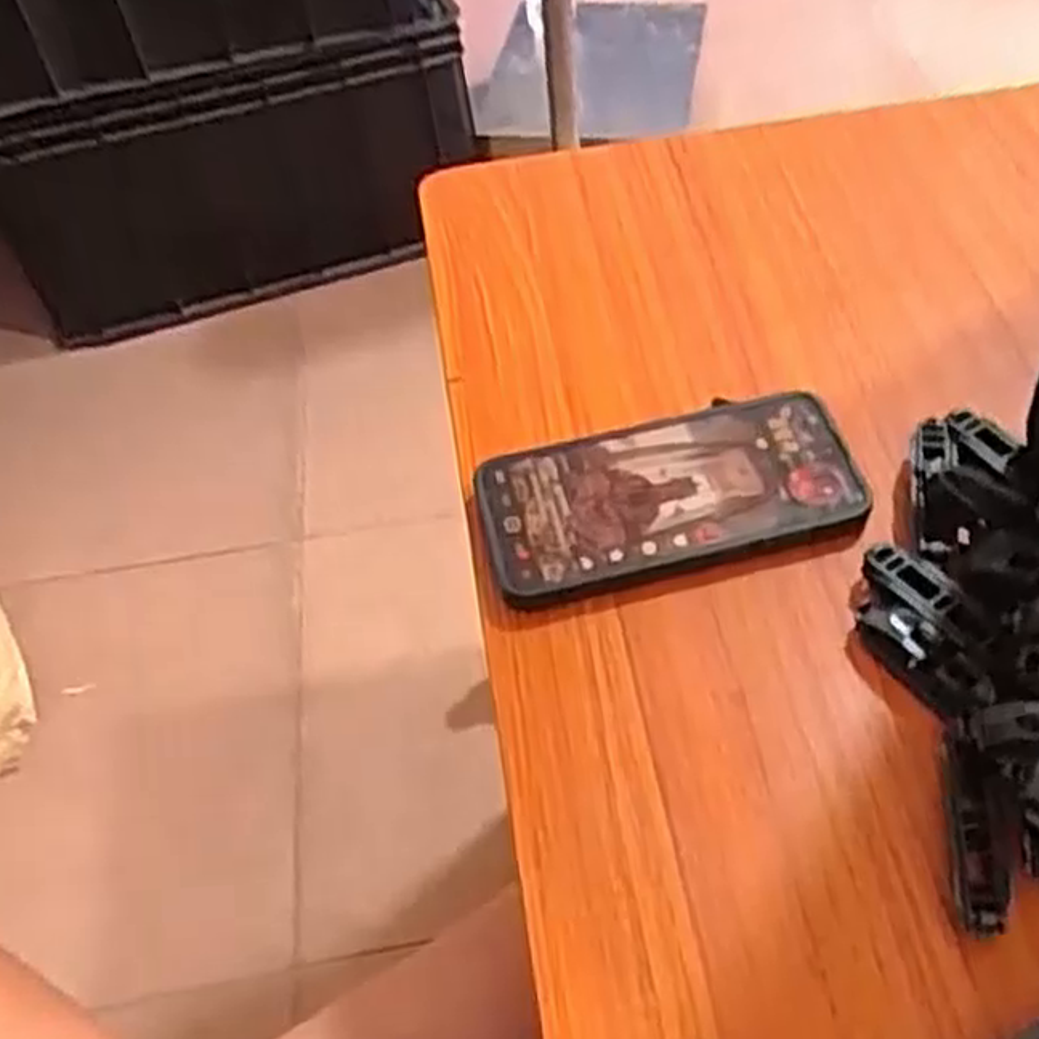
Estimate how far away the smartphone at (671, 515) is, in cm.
49.4
